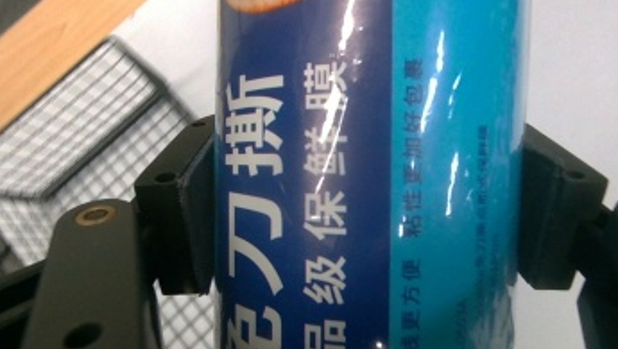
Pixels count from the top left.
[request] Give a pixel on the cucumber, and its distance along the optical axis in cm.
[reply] I can't spot any cucumber.
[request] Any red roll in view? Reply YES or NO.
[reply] NO
